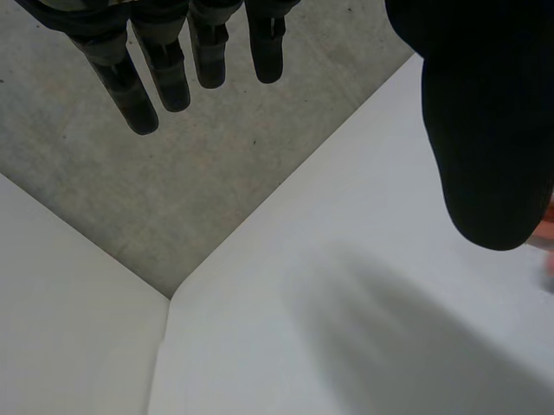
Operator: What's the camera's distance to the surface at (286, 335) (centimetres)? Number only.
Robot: 33.2
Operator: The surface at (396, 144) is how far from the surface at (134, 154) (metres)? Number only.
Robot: 0.462
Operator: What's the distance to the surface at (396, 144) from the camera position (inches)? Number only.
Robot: 18.0
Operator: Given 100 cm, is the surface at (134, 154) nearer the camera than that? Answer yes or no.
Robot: yes
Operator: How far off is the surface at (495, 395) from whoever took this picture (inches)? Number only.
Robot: 6.9
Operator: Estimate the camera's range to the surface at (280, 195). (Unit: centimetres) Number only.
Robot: 65.2
